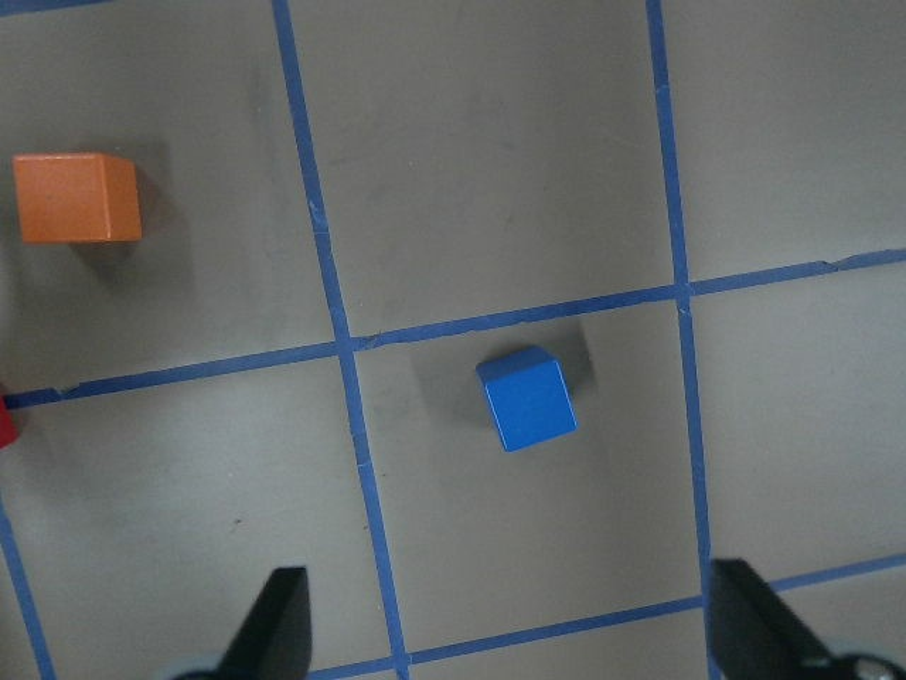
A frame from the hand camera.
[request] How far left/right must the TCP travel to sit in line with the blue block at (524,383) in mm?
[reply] right by 30 mm
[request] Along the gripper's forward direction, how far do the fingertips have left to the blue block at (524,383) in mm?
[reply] roughly 249 mm
